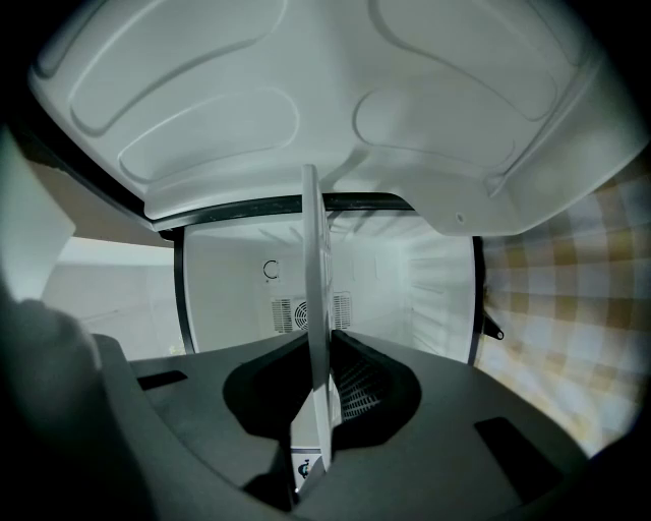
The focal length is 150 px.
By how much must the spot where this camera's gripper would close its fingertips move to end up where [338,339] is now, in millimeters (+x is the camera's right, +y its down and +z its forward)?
(15, 0, -13)

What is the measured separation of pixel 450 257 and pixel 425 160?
0.682 feet

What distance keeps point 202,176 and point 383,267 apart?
14.78 inches

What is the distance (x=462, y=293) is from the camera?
202mm

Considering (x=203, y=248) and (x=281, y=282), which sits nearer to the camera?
(x=203, y=248)

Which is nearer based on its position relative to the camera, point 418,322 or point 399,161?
point 399,161

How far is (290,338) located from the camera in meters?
0.088

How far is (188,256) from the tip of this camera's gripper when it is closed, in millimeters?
196

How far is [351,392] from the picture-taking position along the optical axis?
8.1cm

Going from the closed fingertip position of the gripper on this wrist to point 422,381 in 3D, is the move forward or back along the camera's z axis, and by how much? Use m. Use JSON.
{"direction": "back", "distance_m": 0.061}

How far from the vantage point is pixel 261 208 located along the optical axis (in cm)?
12.6

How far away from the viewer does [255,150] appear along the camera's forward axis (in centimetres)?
8.3

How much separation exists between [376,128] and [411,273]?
13.50 inches

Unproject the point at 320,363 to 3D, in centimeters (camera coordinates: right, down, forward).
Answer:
(-0.3, 6.6, 8.5)

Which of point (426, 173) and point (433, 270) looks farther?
point (433, 270)

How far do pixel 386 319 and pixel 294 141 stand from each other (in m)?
0.410

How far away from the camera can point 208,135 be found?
0.215 feet

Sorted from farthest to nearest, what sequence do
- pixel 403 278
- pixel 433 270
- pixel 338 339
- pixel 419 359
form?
1. pixel 403 278
2. pixel 433 270
3. pixel 338 339
4. pixel 419 359

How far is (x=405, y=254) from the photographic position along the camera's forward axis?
0.357 m

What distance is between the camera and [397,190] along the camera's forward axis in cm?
10.5

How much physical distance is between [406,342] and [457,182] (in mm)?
394

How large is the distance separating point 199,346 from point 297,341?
0.197m

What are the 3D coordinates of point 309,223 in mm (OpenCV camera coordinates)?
(-10, -21, 92)

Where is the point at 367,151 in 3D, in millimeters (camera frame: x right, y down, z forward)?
(28, -71, 89)

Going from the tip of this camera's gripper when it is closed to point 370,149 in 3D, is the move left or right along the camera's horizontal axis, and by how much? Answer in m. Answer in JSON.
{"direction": "right", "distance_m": 0.037}

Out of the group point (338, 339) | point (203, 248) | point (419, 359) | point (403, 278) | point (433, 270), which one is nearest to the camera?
point (419, 359)

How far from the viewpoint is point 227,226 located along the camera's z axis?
0.592 feet
